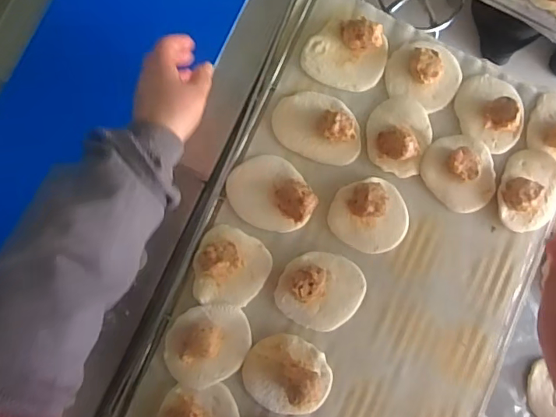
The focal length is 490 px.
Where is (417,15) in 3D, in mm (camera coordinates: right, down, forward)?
(408, -565, 1406)

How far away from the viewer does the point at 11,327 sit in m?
0.326

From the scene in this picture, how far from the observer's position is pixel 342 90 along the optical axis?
598 millimetres

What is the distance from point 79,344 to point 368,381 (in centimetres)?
34.8

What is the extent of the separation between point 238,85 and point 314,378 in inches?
14.47

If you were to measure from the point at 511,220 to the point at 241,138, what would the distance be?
0.350 meters

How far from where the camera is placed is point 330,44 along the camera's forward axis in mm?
583

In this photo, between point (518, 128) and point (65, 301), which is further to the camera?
point (518, 128)

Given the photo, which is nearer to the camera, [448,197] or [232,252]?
[232,252]

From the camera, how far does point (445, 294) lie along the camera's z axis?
0.597m

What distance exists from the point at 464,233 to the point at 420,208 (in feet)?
0.215

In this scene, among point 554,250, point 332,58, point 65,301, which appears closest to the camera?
point 65,301

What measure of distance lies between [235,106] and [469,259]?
35.4 centimetres

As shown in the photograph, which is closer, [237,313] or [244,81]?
[237,313]

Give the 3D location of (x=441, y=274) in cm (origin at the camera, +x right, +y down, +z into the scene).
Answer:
(20.2, 8.1, 59.9)

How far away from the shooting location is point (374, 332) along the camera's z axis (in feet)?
1.911

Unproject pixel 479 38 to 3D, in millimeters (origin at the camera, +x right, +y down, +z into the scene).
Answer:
(643, -544, 1533)

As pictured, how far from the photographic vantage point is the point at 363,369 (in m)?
0.580

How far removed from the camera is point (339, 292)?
22.77 inches

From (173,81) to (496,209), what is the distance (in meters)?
0.415

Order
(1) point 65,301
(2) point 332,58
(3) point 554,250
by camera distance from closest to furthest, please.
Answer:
(1) point 65,301, (3) point 554,250, (2) point 332,58

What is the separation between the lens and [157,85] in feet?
1.492

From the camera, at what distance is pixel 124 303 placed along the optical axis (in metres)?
0.585
